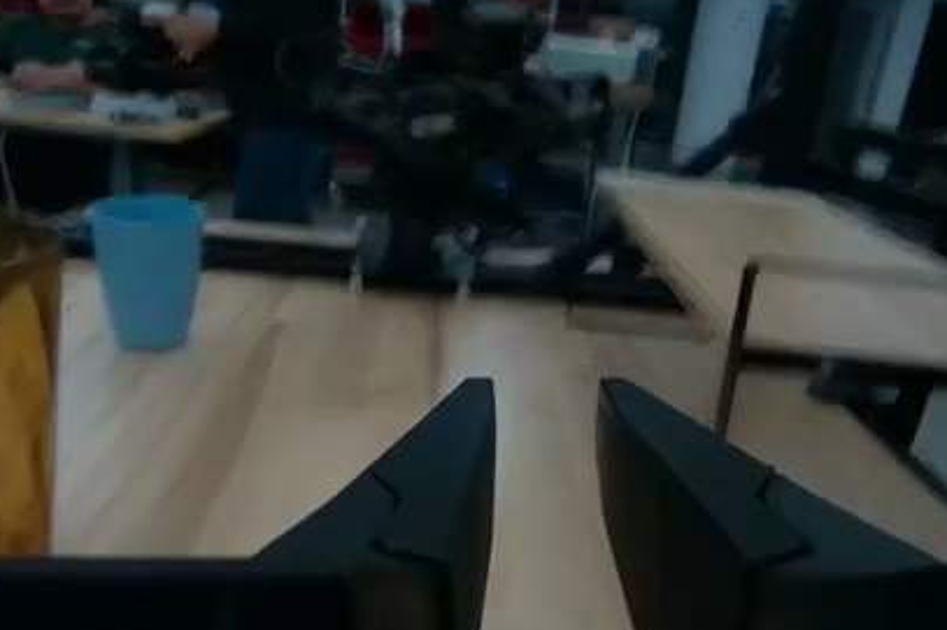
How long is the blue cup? I make the blue cup about 0.122 m.
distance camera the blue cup It's about 0.533 m away.
